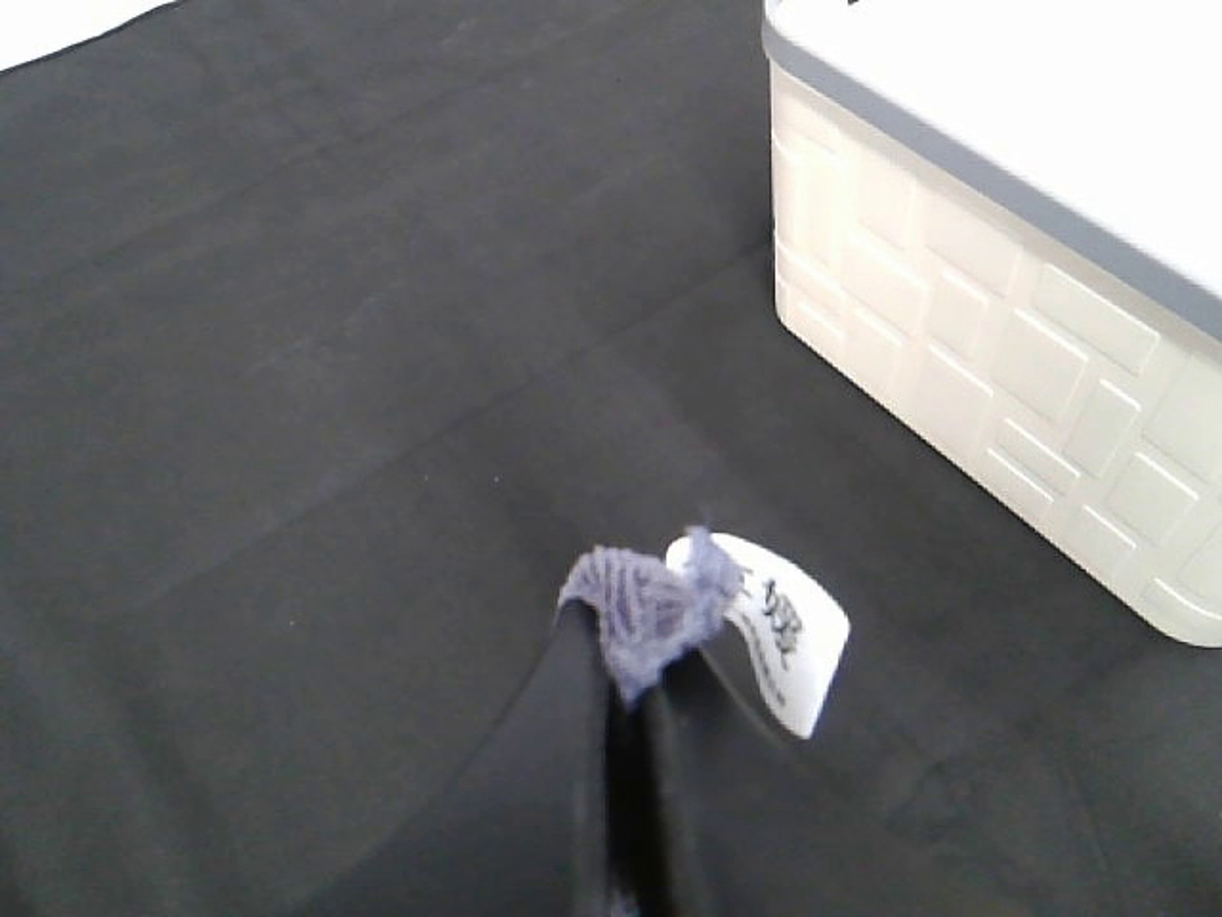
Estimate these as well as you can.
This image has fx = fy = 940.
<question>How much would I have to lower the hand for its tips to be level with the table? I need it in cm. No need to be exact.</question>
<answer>34 cm</answer>
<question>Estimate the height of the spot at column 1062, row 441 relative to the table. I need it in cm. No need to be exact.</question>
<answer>8 cm</answer>
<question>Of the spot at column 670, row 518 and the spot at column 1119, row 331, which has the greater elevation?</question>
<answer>the spot at column 1119, row 331</answer>
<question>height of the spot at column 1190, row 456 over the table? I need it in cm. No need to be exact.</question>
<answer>13 cm</answer>
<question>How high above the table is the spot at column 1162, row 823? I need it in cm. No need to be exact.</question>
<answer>0 cm</answer>
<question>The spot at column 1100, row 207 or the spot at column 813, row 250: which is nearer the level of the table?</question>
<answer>the spot at column 813, row 250</answer>
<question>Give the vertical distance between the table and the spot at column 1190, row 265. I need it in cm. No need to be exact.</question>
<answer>21 cm</answer>
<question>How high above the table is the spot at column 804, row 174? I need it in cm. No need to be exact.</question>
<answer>14 cm</answer>
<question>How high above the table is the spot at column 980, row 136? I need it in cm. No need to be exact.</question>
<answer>21 cm</answer>
